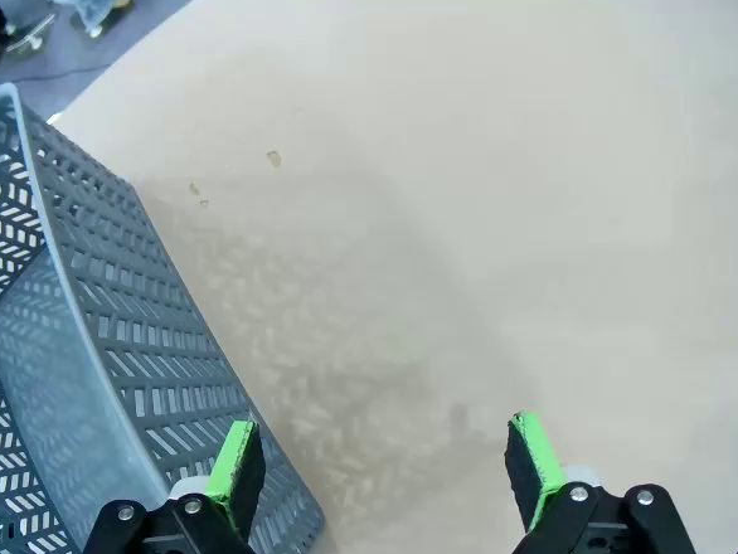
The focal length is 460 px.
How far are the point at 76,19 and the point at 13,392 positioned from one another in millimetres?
2131

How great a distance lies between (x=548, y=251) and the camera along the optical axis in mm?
247

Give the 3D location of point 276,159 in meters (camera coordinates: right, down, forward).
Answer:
(-0.059, -0.075, 0.281)

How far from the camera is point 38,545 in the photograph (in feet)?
0.72

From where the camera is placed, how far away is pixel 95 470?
260 millimetres

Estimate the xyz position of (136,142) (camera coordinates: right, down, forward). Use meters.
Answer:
(-0.173, -0.100, 0.302)

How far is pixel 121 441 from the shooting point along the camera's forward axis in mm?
261

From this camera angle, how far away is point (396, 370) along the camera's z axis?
24.7 centimetres

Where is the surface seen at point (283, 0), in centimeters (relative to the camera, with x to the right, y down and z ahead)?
(-6.6, -21.5, 30.7)

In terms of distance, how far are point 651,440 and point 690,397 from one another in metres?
0.04

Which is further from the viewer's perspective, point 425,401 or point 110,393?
point 425,401

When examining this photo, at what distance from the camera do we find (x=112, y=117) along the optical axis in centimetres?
31.2

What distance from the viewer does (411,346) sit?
0.814 ft

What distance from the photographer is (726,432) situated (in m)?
0.21

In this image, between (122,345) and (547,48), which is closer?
(122,345)

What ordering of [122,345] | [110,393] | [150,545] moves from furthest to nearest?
[122,345]
[110,393]
[150,545]

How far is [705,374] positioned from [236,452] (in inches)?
10.26

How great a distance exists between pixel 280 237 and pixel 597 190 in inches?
7.61

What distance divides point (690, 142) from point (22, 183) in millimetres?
444

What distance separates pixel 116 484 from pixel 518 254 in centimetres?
29.8

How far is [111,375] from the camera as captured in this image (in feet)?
0.47

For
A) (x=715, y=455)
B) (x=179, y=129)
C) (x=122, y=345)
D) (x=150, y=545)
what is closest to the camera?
(x=150, y=545)

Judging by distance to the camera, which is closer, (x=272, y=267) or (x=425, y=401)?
(x=425, y=401)
